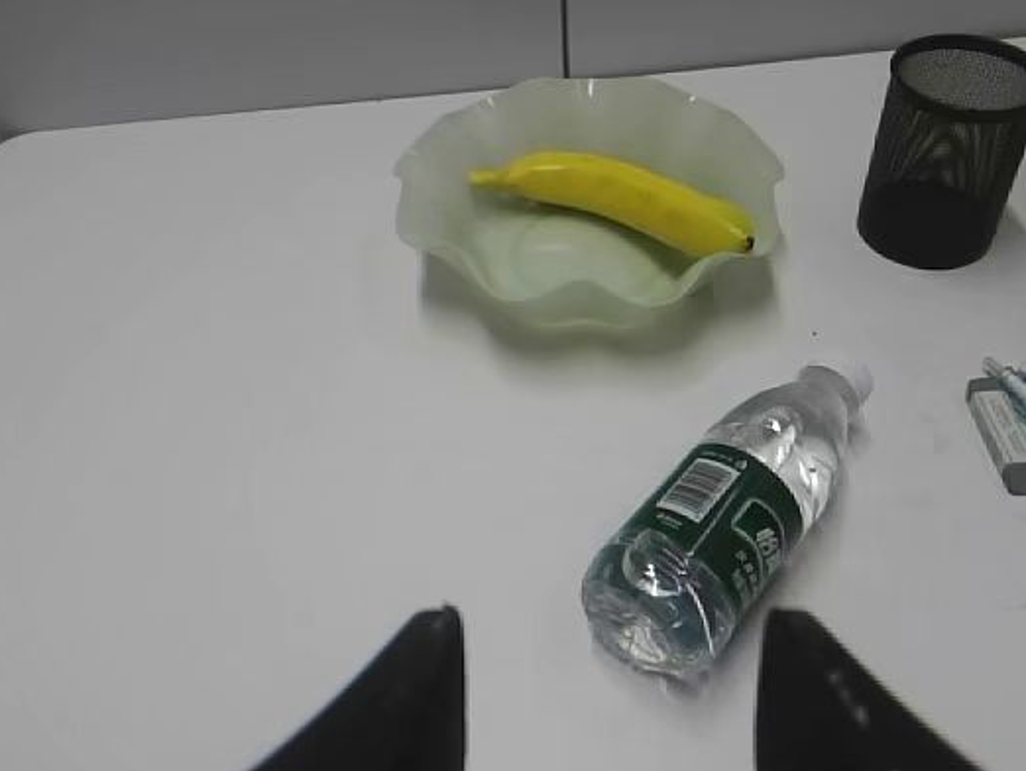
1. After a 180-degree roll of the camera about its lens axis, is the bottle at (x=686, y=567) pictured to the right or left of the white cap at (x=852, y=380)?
right
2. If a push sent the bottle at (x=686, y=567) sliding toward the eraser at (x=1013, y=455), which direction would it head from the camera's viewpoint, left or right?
right
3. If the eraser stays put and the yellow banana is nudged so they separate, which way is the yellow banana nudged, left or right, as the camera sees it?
left
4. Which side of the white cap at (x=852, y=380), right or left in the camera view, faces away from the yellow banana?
right
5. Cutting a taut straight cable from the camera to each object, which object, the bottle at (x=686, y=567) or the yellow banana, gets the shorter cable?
the bottle
